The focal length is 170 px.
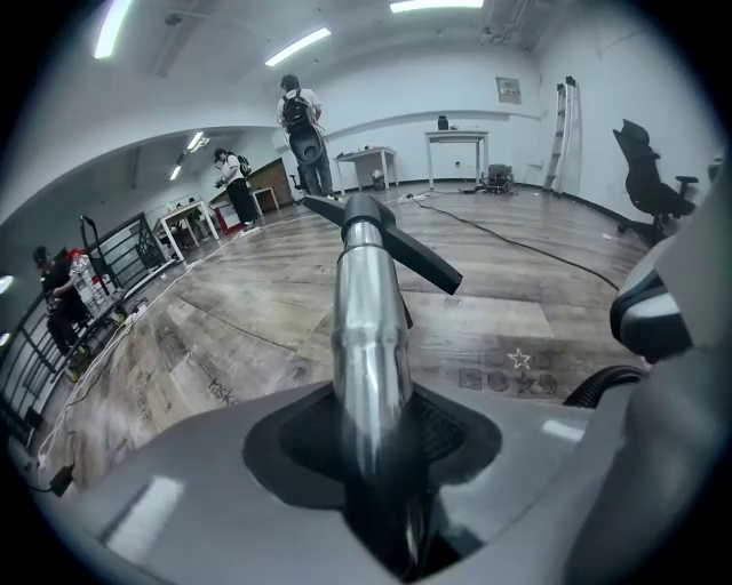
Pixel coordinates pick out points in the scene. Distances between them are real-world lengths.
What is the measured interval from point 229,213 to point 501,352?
3823mm

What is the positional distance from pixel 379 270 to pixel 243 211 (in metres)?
3.584

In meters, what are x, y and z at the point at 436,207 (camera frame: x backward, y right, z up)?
(-1.015, 0.429, 0.574)

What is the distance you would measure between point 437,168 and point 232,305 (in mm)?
4084

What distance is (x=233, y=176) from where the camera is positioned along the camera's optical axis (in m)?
2.094

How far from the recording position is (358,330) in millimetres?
84

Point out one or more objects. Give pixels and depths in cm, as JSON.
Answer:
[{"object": "metal wand", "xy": [366, 320], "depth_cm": 8.7}]

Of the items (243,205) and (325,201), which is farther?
(243,205)

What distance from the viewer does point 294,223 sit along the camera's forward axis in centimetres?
141.4

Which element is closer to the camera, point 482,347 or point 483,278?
point 482,347

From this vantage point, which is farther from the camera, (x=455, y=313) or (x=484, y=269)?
(x=484, y=269)

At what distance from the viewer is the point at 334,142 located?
125.68 inches

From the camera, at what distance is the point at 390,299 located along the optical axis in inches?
3.78

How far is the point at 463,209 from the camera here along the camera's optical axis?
91.5cm

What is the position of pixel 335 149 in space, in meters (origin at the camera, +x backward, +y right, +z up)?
(-3.297, -0.813, 3.433)

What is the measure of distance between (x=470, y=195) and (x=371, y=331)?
1.825 m

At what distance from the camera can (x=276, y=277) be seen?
1.794 feet

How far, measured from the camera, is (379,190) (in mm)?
2835
